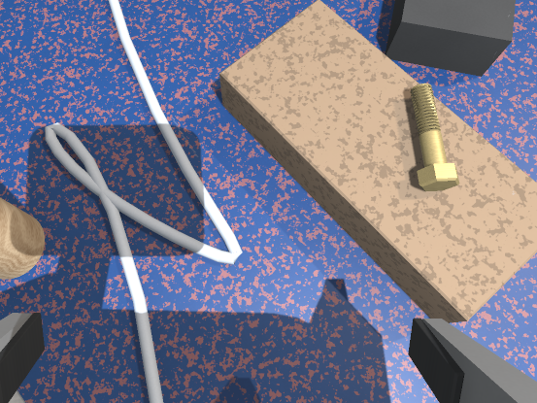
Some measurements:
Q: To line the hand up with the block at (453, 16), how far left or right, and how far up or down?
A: Right 9.9 cm, up 9.2 cm.
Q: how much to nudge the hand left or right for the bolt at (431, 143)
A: Right 7.5 cm.
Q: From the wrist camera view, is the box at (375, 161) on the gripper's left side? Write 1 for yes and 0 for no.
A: 0
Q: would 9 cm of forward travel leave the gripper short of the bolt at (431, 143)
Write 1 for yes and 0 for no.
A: 0
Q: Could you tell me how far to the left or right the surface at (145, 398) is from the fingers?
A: Left 3.3 cm.
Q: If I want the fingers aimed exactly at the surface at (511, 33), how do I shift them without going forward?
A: Right 12.1 cm, up 8.4 cm.
